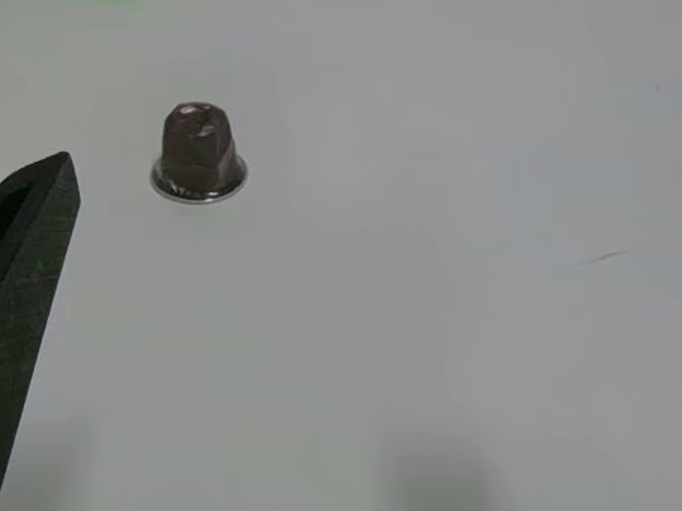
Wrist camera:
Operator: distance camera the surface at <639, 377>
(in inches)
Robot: The camera is separated from the surface at <639, 377> by 11.0 in.
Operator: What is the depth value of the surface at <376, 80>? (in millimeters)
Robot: The distance between the lens and the surface at <376, 80> is 413 mm.
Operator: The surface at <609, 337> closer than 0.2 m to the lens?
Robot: No.
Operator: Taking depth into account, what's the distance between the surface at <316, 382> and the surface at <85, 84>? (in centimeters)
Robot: The direct distance between the surface at <316, 382> and the surface at <85, 84> works out to 21.2 cm.
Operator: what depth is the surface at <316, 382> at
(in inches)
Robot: In this image, the depth of the surface at <316, 382> is roughly 10.6 in.
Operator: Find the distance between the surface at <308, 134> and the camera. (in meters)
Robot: The distance between the lens and the surface at <308, 134> is 0.373 m.
